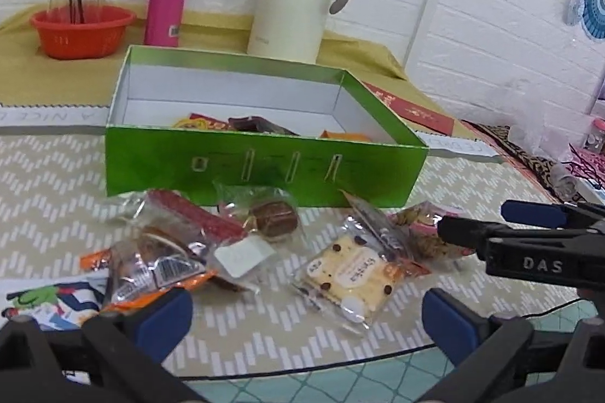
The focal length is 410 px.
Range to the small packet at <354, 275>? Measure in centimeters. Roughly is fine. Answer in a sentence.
The camera sees the small packet at <354, 275> at a depth of 28 cm.
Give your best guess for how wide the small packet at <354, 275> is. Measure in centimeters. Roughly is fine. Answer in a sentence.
Side to side, the width of the small packet at <354, 275> is about 6 cm.
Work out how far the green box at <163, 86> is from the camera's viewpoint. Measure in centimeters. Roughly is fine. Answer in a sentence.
The green box at <163, 86> sits 45 cm from the camera.
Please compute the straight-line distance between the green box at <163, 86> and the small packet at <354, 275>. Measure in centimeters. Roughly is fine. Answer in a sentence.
The real-world distance between the green box at <163, 86> and the small packet at <354, 275> is approximately 32 cm.
